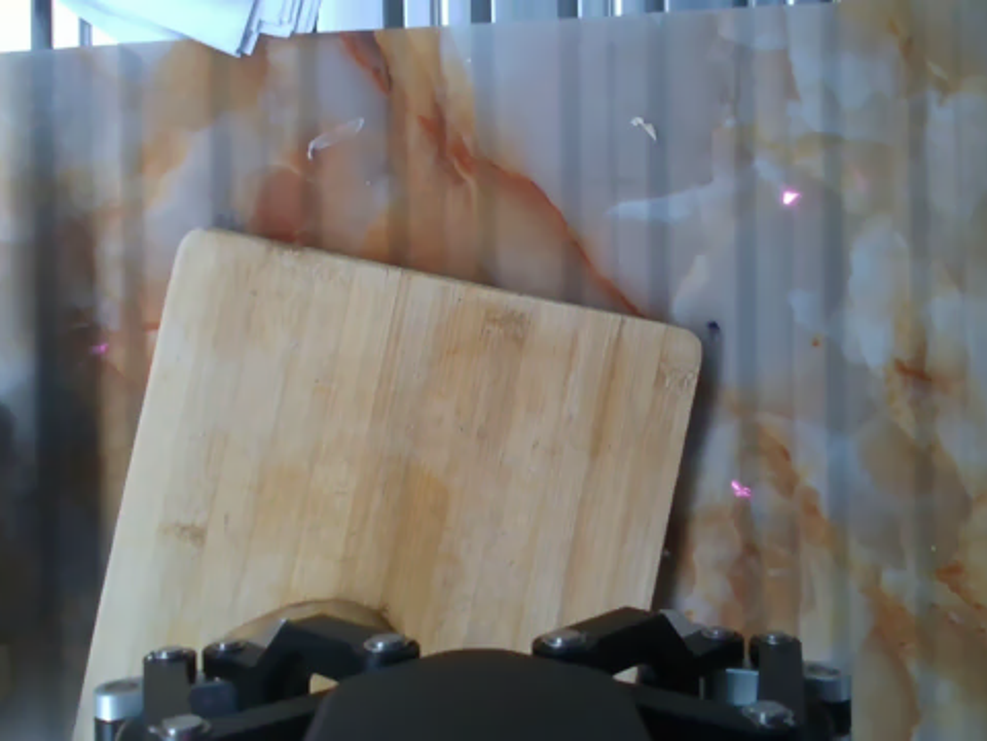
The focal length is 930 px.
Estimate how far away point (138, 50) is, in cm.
42.4
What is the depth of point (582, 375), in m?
0.411
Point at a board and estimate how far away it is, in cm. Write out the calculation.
Position in the image: (408, 453)
Edge pixels: (128, 479), (651, 589)
Span in the image = sqrt((651 - 128)^2 + (589 - 479)^2) = 534 px
Actual span ≈ 23.4 cm
Depth = focal length * actual span / span in the image = 930 * 23.4 / 534 = 40.8 cm
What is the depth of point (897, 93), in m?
0.431
